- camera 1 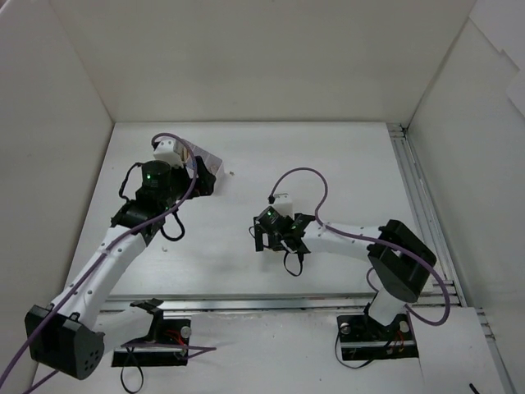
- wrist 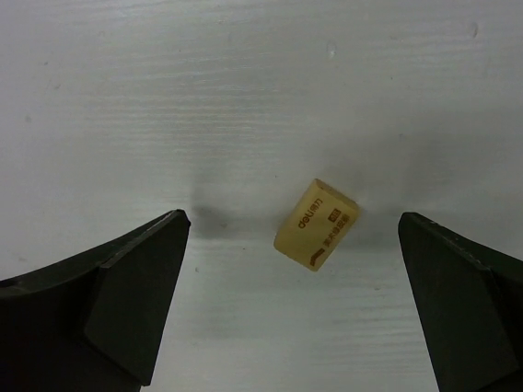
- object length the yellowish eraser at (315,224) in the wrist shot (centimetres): 3
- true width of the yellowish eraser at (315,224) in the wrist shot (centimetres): 2
